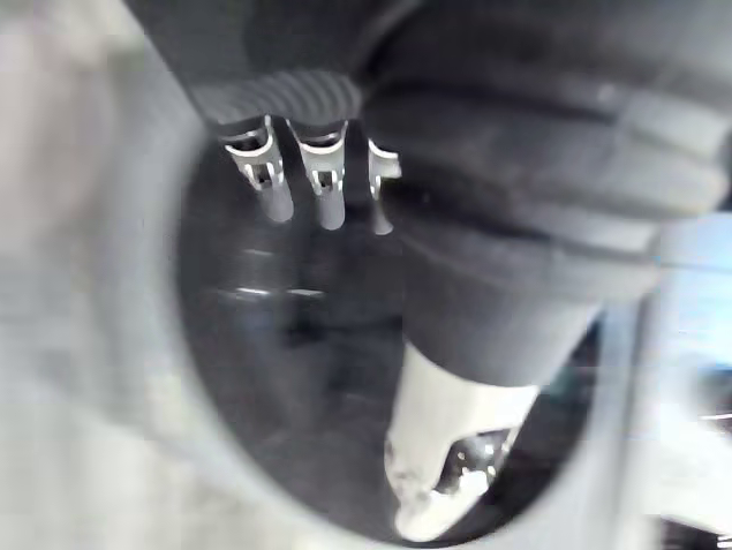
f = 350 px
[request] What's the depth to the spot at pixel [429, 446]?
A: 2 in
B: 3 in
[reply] B
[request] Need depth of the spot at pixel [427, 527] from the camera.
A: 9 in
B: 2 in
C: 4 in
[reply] C
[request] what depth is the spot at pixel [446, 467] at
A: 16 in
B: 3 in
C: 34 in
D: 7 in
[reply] B
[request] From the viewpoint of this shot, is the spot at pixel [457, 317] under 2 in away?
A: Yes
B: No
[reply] B
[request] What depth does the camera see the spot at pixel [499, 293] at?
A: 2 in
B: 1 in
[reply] A
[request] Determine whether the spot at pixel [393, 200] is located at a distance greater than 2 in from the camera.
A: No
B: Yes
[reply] B
